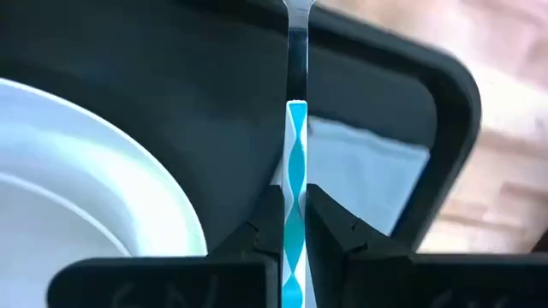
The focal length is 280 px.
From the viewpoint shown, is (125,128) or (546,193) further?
(546,193)

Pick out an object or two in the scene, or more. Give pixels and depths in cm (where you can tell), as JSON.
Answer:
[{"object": "tray", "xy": [214, 102], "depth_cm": 19.2}, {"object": "blue-and-white handle", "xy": [296, 154]}]

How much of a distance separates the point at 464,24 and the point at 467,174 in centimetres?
13.4

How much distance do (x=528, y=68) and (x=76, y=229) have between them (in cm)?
37.6

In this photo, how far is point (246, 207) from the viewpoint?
0.225m

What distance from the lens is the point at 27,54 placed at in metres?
0.163

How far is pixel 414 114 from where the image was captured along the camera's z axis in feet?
0.728

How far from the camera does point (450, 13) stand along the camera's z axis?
7.80 inches

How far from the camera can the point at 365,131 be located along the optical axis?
8.60 inches

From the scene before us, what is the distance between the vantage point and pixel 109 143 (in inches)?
6.86

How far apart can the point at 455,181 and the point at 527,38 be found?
12.7 cm

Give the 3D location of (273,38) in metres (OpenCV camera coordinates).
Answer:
(0.001, -0.077, 0.183)

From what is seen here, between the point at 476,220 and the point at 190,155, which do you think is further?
the point at 476,220

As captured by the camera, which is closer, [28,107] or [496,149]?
[28,107]

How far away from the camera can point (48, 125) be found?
0.164 m

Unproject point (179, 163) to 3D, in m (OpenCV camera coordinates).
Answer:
(-0.068, 0.007, 0.203)

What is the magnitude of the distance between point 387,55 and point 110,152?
0.198 meters

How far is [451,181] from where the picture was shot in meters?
0.245
